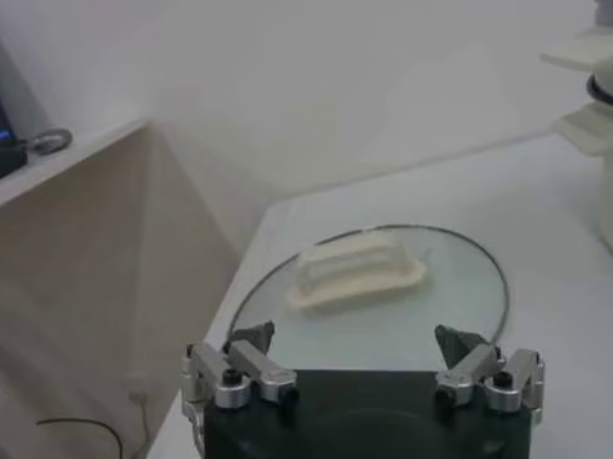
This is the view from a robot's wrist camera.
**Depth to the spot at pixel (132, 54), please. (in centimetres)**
68.5

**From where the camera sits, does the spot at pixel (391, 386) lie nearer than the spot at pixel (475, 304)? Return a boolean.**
true

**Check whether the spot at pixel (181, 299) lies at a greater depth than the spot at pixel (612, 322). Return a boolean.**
true

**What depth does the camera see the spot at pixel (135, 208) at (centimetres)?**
81.6

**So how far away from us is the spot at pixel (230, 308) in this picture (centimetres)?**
48.3

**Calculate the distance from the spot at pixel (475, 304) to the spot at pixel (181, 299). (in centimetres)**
69.5

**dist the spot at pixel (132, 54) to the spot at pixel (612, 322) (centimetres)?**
73.2

